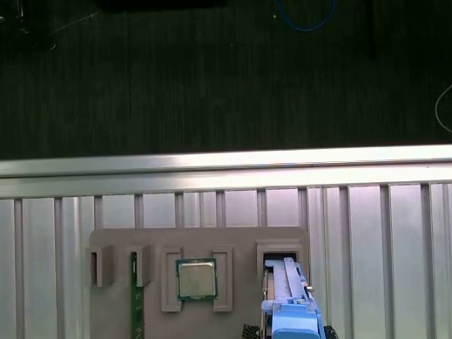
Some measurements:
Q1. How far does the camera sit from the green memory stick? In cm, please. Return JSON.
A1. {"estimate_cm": 30.6}

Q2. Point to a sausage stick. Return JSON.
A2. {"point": null}

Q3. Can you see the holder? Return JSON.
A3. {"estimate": true}

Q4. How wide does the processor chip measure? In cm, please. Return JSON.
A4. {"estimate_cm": 3.7}

